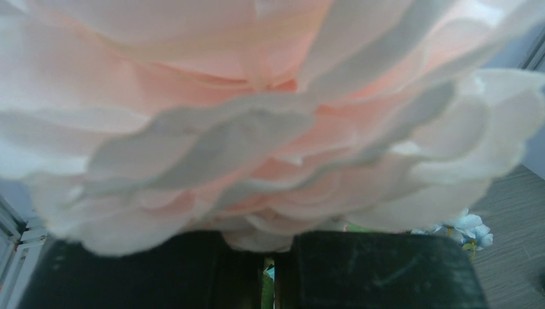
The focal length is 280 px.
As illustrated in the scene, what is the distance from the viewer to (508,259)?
1.675ft

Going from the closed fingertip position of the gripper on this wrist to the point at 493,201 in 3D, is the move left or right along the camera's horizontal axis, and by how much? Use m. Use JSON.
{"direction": "right", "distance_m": 0.502}

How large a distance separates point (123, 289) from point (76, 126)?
4.8cm

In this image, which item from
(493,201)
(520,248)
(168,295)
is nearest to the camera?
(168,295)

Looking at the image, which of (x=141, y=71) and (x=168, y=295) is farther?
(x=141, y=71)

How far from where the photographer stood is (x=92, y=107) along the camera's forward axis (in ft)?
0.208

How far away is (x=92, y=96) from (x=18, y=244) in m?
0.630

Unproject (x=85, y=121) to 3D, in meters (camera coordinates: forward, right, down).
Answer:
(0.064, -0.043, -0.008)

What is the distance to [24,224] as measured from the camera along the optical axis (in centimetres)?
52.5

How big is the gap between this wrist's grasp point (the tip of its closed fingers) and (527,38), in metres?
0.842

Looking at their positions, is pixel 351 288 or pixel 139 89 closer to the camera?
pixel 351 288

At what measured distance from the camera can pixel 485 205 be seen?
61.0cm

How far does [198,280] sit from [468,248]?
2.088 feet

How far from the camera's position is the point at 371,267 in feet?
0.109

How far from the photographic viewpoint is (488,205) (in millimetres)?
610

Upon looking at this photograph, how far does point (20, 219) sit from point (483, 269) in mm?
863

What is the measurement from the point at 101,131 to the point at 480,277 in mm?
621

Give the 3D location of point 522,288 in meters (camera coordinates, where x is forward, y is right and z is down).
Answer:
(0.471, 0.427, 0.227)

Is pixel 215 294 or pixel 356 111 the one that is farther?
pixel 356 111

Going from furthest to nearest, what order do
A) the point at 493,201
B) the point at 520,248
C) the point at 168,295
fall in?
the point at 493,201 → the point at 520,248 → the point at 168,295

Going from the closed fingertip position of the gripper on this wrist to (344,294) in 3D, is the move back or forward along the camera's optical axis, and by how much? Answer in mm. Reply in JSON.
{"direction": "back", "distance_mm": 118}

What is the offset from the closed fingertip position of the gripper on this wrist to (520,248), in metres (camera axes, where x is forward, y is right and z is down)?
(0.381, 0.482, 0.161)

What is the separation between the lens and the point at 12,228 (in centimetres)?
50.8

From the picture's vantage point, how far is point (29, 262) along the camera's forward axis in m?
0.465

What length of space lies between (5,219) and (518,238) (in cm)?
97.7

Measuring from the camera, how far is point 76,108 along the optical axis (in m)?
0.063

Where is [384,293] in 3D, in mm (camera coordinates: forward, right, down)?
(31, 13, 16)
